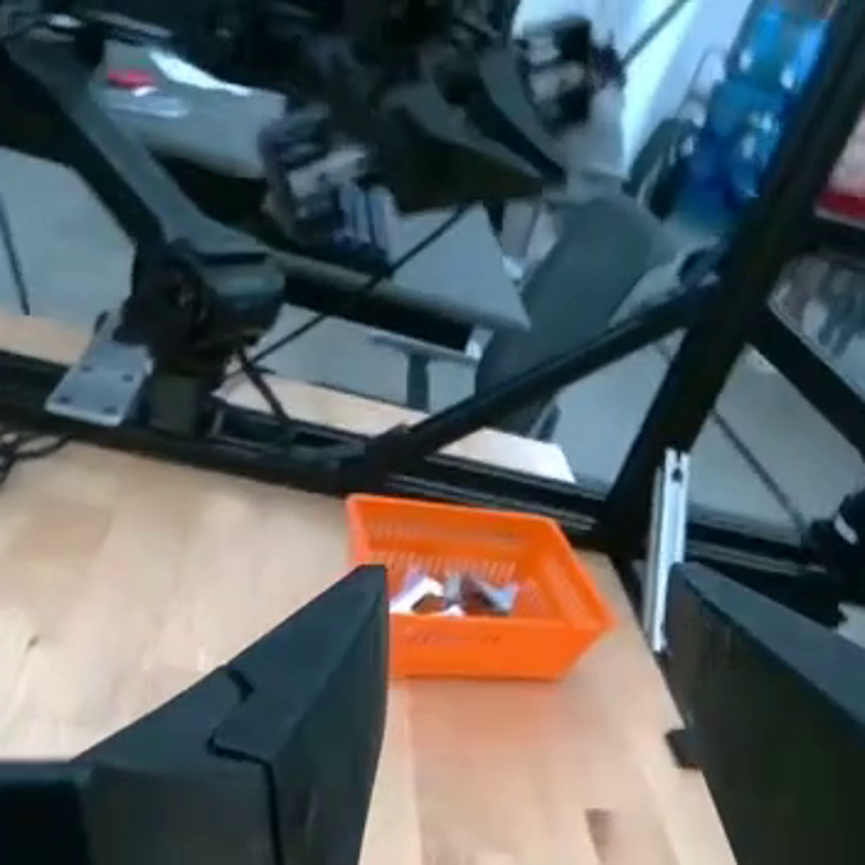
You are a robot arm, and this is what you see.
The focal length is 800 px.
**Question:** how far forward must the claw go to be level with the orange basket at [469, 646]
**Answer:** 29.9 centimetres

